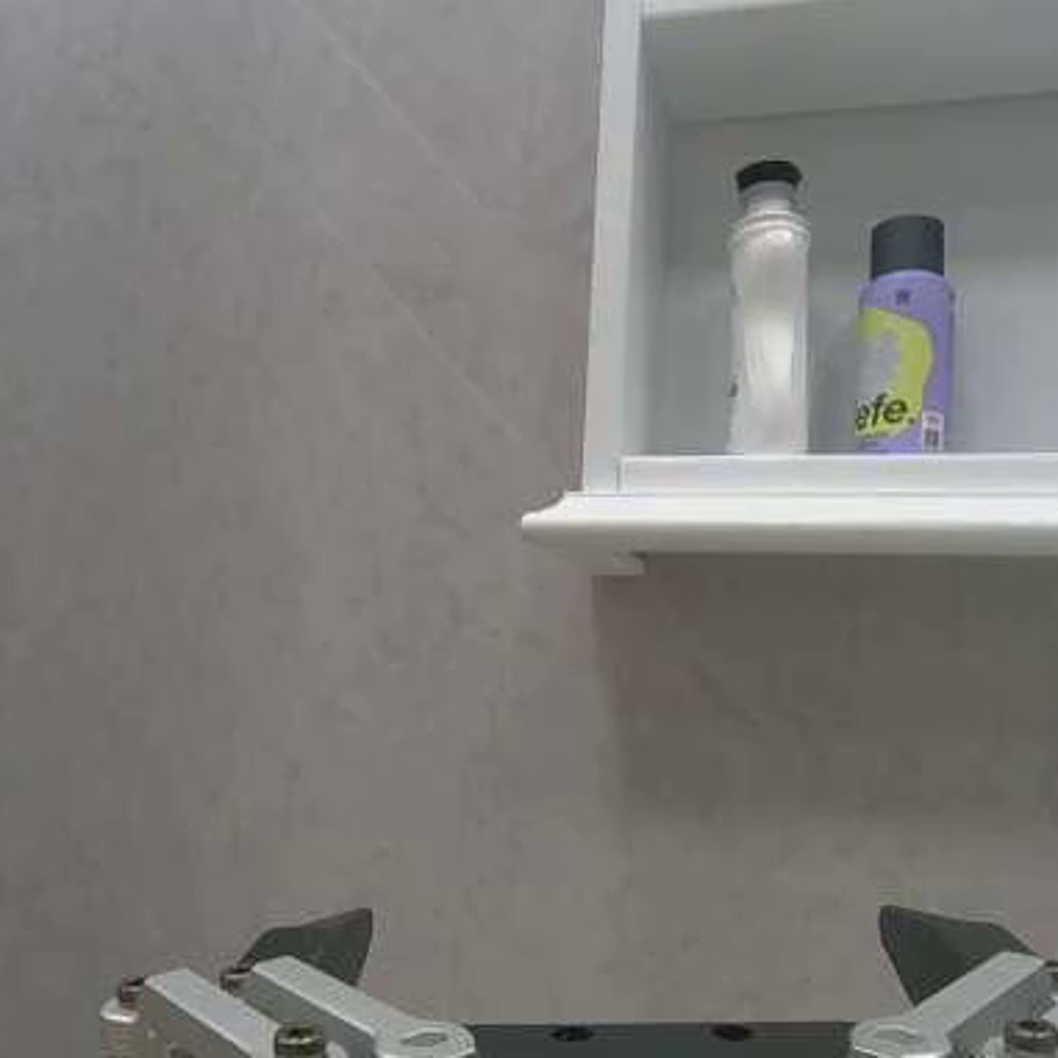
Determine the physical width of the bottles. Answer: approx. 0.033m
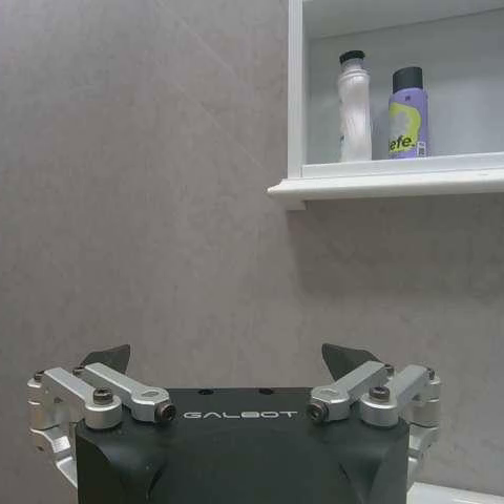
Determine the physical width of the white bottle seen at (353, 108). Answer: approx. 0.036m
